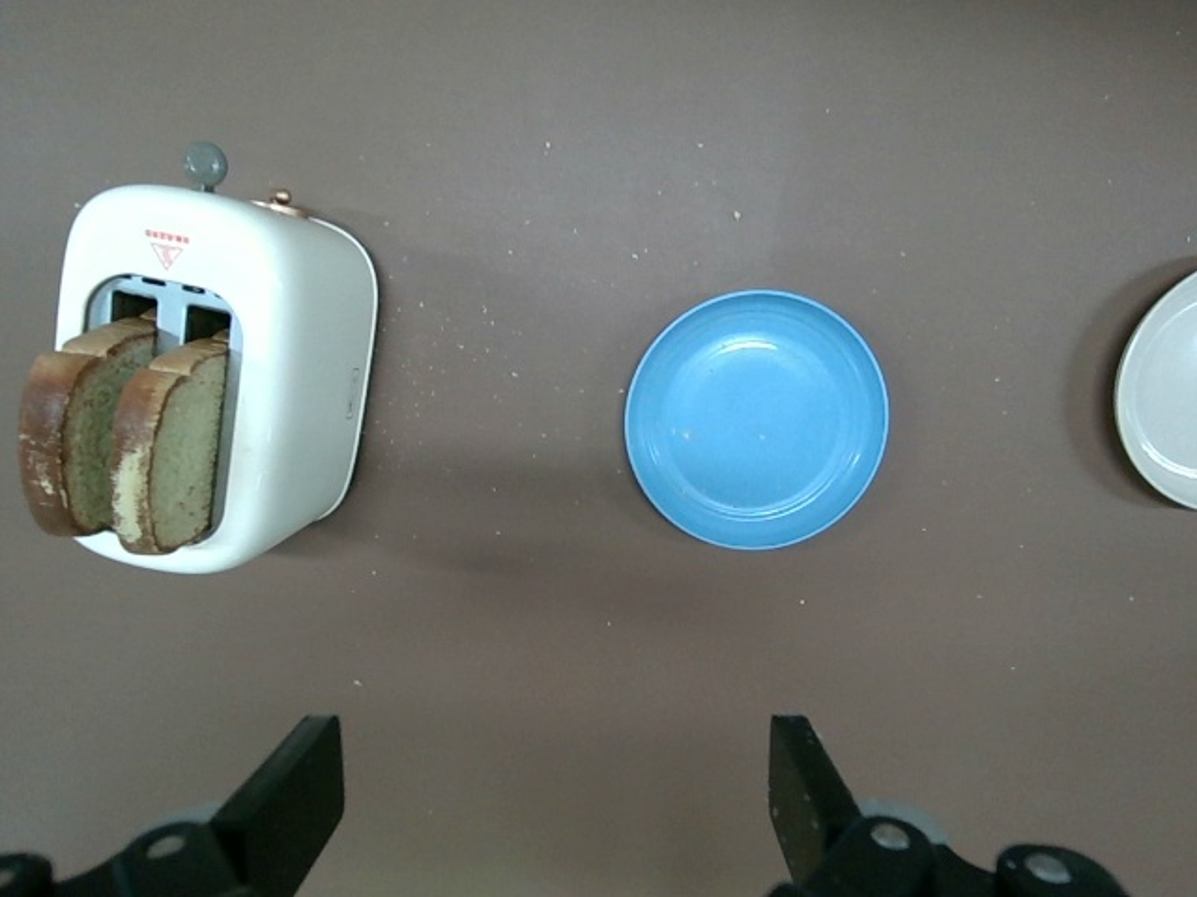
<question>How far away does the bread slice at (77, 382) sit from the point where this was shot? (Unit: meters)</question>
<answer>0.343 m</answer>
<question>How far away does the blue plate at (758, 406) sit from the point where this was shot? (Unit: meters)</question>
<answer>0.562 m</answer>
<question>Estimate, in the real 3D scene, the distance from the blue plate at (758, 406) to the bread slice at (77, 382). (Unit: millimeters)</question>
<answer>431 mm</answer>
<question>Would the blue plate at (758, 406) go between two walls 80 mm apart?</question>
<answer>no</answer>
